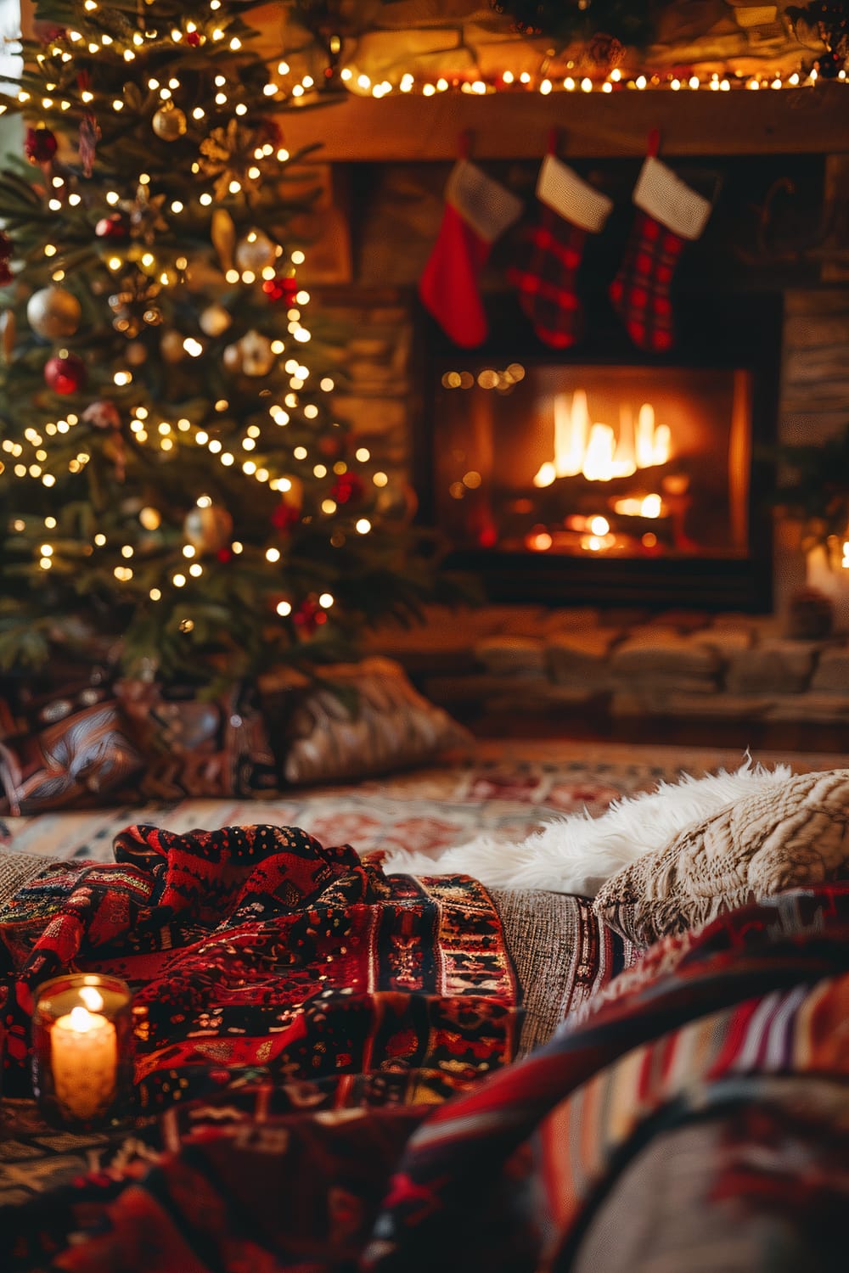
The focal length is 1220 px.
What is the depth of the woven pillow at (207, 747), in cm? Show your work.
Edges: (119, 684), (276, 788)
Real size ≈ 44.5 cm
Apparent size = √((276 - 119)² + (788 - 684)²) = 188 px
Distance = focal length × real size / apparent size = 1220 × 44.5 / 188 = 288.8 cm
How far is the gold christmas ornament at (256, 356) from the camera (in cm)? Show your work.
Edges: (253, 330), (253, 377)
Real size ≈ 10.9 cm
Apparent size = 377 - 330 = 47 px
Distance = focal length × real size / apparent size = 1220 × 10.9 / 47 = 282.9 cm
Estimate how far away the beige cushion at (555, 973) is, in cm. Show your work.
Edges: (519, 891), (519, 1058)
Real size ≈ 19.5 cm
Apparent size = 1058 - 891 = 167 px
Distance = focal length × real size / apparent size = 1220 × 19.5 / 167 = 142.5 cm
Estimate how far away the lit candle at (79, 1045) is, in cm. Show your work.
Edges: (82, 987), (87, 1120)
Real size ≈ 12.5 cm
Apparent size = √((87 - 82)² + (1120 - 987)²) = 133 px
Distance = focal length × real size / apparent size = 1220 × 12.5 / 133 = 114.7 cm
